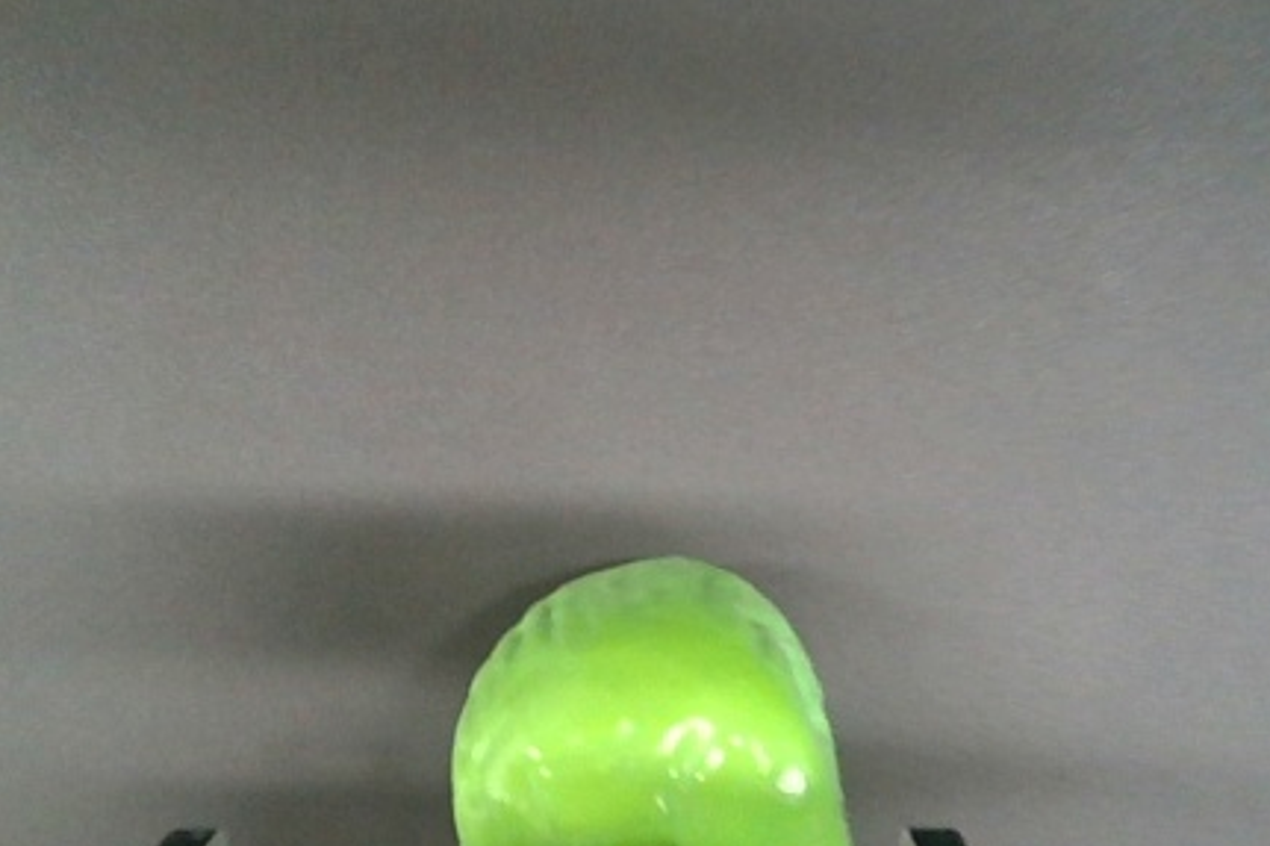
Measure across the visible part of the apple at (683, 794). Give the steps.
Real size ≈ 5.6 cm
Endpoints: (459, 839), (838, 763)
Size in pixels = √((838 - 459)² + (839 - 763)²) = 387 px
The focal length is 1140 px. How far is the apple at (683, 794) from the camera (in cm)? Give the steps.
Distance from the camera = focal length × real size / size in pixels = 1140 × 5.6 / 387 = 16.5 cm
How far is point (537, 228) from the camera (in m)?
0.219
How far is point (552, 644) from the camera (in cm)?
17.4
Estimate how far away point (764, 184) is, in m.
0.217
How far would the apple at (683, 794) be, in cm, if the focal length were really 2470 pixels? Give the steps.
Distance from the camera = focal length × real size / size in pixels = 2470 × 5.6 / 387 = 35.7 cm
